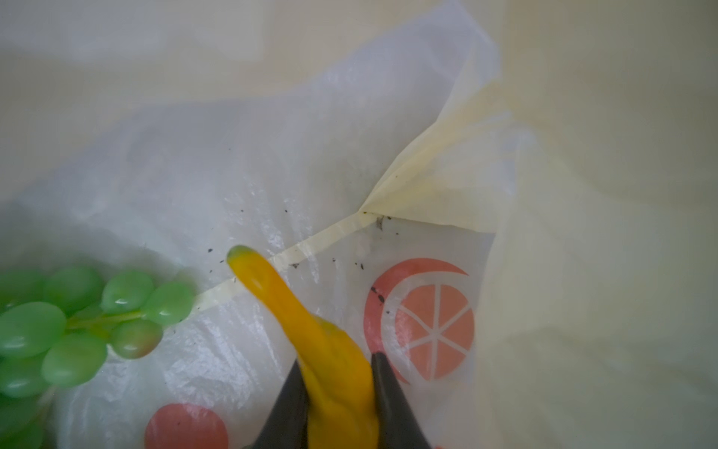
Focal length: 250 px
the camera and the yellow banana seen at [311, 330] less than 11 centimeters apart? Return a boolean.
true
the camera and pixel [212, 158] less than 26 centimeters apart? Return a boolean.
true
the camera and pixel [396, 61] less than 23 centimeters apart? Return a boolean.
true
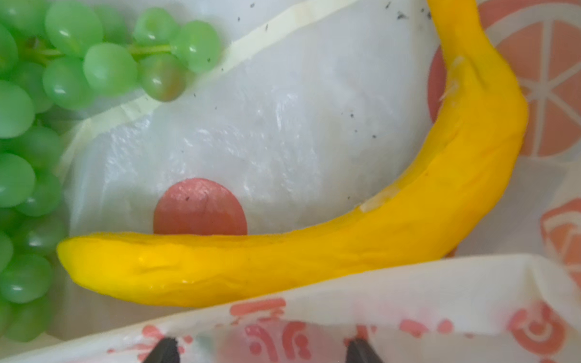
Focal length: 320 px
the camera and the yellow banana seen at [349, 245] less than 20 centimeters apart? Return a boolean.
true
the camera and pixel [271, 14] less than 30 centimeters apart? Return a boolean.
true
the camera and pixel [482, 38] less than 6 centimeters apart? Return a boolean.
false
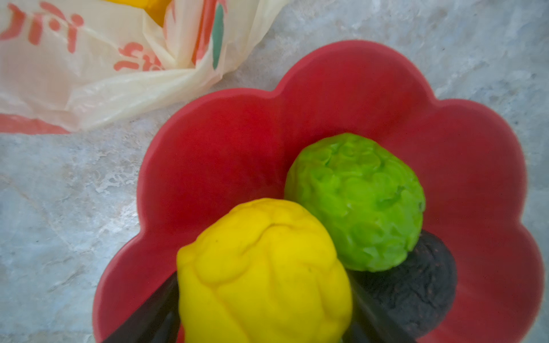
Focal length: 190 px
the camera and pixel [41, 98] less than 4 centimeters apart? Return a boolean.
false
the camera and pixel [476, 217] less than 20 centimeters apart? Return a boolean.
true
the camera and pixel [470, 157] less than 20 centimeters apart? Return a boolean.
true
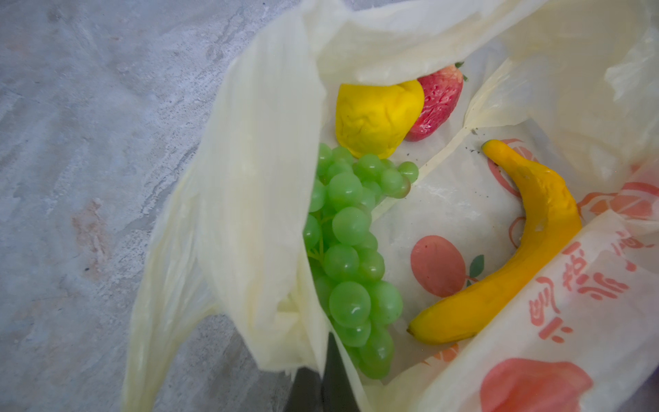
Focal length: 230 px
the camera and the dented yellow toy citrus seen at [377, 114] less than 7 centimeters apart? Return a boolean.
false
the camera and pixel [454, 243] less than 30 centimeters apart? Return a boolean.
true
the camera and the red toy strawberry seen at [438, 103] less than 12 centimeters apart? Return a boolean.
false
